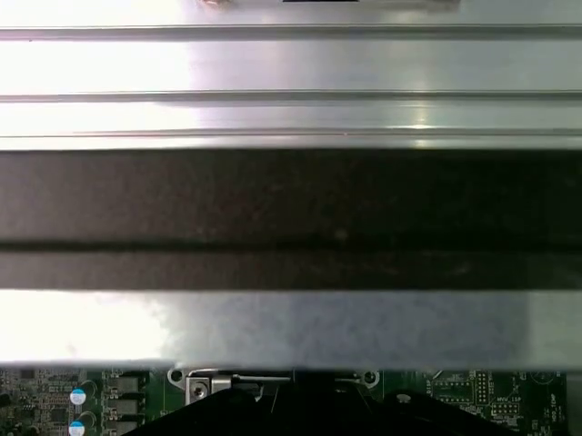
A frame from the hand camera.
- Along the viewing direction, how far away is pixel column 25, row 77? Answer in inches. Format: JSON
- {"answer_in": 8.1}
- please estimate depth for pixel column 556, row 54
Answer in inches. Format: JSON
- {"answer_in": 8.0}
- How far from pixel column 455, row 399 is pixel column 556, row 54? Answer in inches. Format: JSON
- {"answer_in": 7.8}
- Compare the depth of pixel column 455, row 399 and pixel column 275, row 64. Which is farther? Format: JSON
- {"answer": "pixel column 275, row 64"}
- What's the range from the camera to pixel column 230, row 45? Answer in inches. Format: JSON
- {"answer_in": 8.2}
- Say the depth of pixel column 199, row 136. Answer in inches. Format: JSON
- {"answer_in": 8.2}
